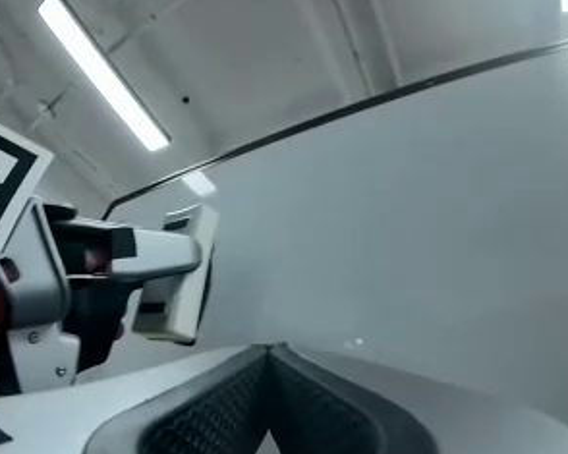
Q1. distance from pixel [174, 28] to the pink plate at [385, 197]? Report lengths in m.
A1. The camera can't see the pink plate from here.

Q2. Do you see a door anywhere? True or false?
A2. False.

